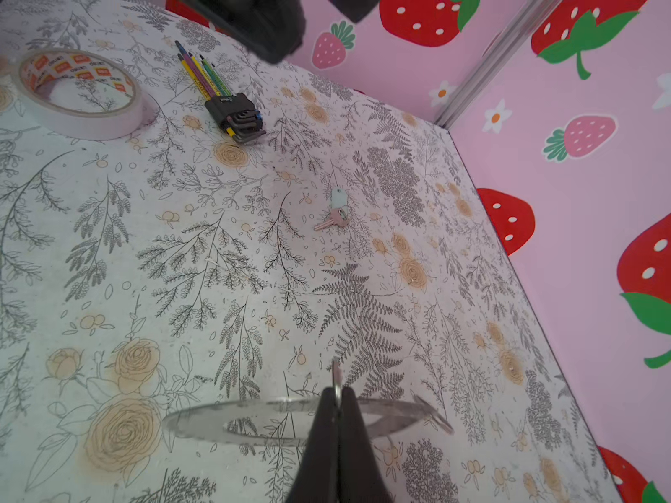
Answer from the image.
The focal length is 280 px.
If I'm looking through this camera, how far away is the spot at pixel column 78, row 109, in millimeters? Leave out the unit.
276
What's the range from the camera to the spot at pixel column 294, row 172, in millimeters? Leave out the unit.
366
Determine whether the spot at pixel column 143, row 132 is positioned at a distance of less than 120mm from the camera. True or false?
False.
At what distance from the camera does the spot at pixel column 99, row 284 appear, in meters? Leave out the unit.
0.216
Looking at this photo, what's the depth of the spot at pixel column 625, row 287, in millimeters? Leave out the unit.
391
